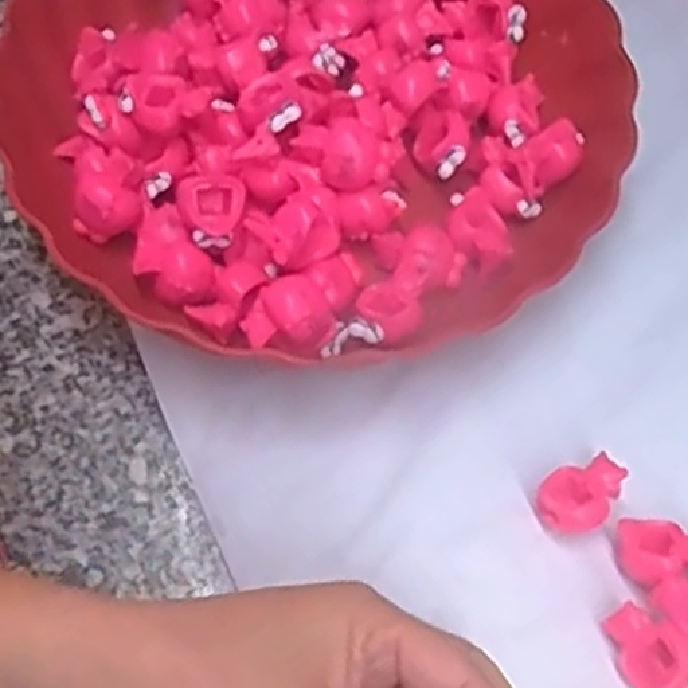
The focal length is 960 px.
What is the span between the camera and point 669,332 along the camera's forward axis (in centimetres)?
39.3

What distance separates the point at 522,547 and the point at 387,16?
0.24 m

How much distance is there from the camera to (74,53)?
41.9 cm

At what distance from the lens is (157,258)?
374 millimetres

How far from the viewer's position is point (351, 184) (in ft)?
1.25

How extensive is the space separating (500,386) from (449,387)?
0.065 ft

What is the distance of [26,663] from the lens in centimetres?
25.3

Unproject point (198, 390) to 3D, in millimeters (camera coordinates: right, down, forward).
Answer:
(-58, 19, 377)

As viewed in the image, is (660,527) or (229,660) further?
(660,527)

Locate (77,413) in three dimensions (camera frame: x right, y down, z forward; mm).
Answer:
(-105, 28, 374)

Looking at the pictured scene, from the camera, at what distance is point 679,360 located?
0.39m

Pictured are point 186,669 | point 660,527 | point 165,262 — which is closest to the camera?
point 186,669

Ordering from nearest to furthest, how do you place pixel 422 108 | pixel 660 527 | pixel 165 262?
pixel 660 527 → pixel 165 262 → pixel 422 108

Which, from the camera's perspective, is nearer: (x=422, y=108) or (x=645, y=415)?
(x=645, y=415)

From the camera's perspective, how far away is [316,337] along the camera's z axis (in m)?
0.35

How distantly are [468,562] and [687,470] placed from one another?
0.307 ft

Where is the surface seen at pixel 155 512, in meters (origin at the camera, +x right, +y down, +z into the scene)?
(-0.072, 0.064, 0.356)

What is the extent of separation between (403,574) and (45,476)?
5.60 inches

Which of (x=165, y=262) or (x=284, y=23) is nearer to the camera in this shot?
(x=165, y=262)

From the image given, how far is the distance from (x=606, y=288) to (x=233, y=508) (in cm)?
17.6

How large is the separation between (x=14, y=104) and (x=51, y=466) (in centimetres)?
14.3

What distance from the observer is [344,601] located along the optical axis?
272mm

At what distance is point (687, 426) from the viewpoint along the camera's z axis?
14.70 inches
